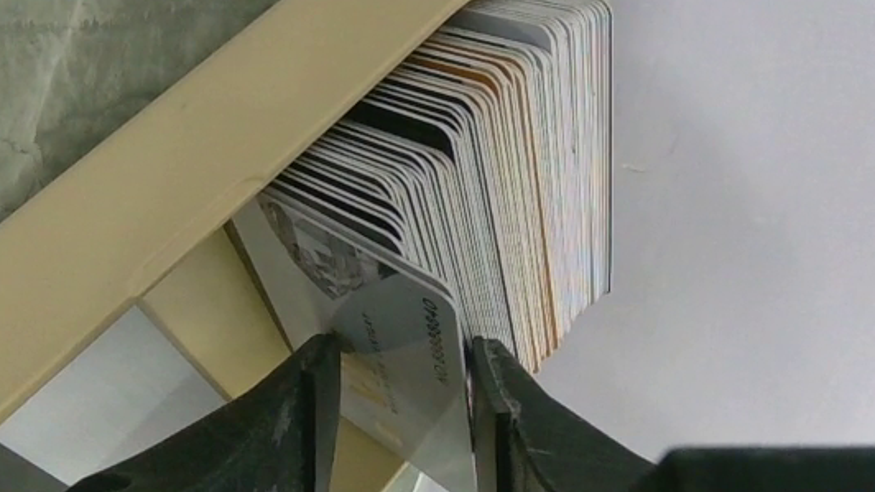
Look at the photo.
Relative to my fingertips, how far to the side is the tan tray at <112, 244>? 0.039 metres left or so.
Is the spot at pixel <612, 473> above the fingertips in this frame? No.
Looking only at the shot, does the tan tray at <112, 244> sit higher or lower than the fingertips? In the shot, the tan tray at <112, 244> appears higher than the fingertips.
